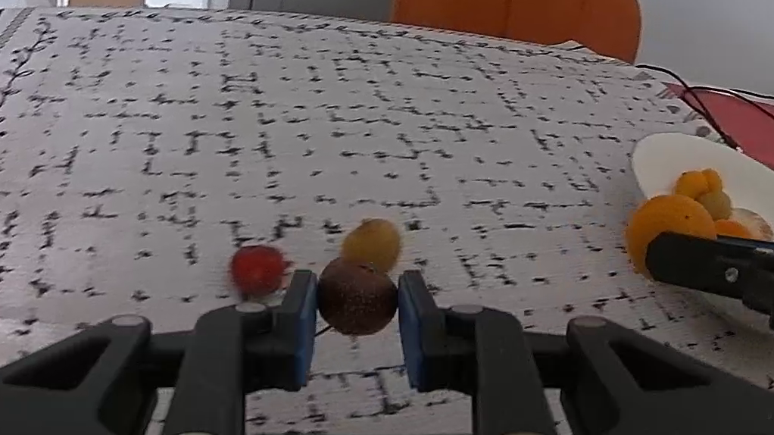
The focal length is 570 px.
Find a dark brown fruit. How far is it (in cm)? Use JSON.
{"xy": [356, 298], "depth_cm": 13.7}
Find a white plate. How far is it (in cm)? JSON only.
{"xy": [663, 154], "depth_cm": 36.6}
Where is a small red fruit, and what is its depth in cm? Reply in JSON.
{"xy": [259, 267], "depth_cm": 22.6}
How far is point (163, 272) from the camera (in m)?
0.231
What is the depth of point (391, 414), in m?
0.197
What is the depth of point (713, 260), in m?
0.145
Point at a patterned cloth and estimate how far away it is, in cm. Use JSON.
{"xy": [86, 165], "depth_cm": 27.6}
